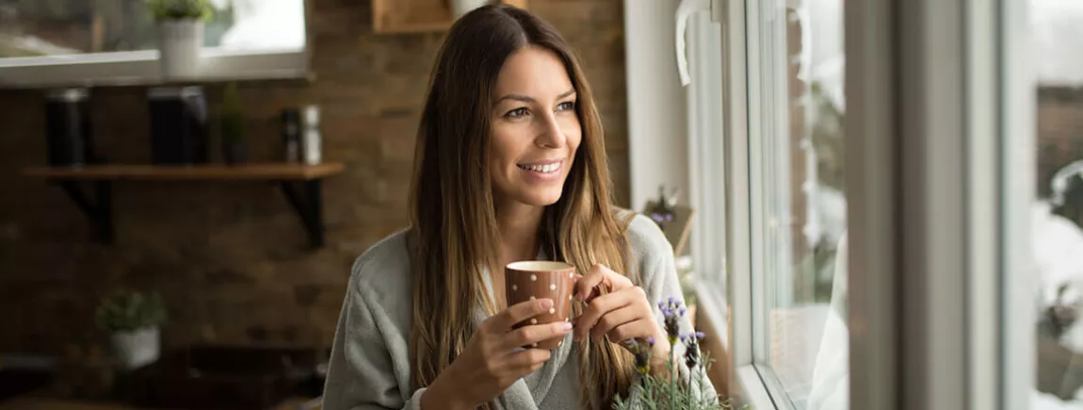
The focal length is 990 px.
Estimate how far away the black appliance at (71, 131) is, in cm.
325.6
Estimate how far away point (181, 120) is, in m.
3.146
